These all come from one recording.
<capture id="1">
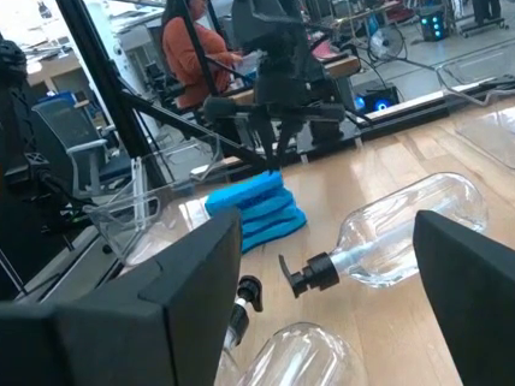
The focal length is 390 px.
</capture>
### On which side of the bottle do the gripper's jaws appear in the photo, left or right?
left

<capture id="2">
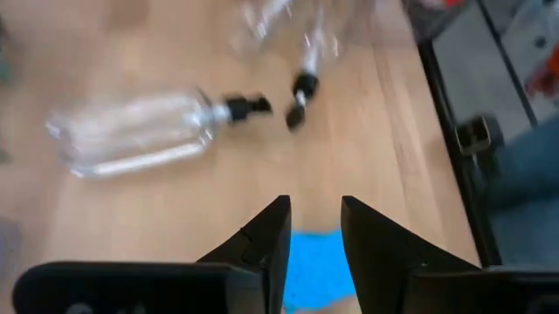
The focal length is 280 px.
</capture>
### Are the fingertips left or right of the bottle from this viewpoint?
right

